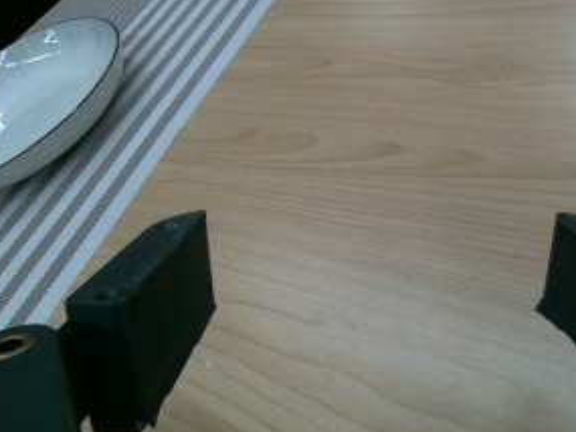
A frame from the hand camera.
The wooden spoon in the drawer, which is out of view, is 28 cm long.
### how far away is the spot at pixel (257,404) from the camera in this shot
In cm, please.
17.1 cm.

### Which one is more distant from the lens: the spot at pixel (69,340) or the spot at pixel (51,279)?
The spot at pixel (51,279).

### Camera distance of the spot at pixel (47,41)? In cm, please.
39.7 cm.

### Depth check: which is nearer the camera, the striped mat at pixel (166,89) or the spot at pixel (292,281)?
The spot at pixel (292,281).

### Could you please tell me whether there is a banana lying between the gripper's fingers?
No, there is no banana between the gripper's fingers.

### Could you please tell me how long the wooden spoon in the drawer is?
The wooden spoon in the drawer is 28 cm long.

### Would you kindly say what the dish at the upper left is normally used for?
It is normally used for holding or serving food.

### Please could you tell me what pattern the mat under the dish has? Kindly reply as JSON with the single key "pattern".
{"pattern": "stripes"}

